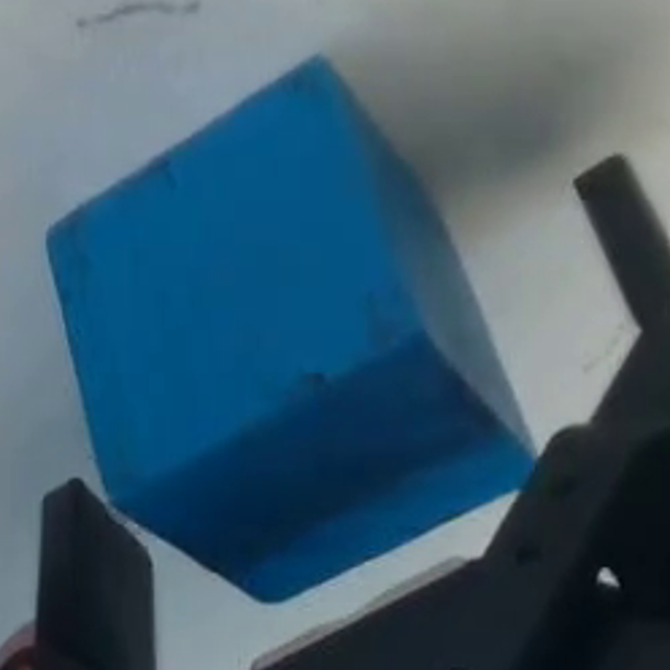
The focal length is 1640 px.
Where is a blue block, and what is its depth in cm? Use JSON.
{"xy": [301, 398], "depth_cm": 21.2}
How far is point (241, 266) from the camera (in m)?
0.222
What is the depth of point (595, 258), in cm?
28.1
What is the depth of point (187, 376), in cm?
22.2
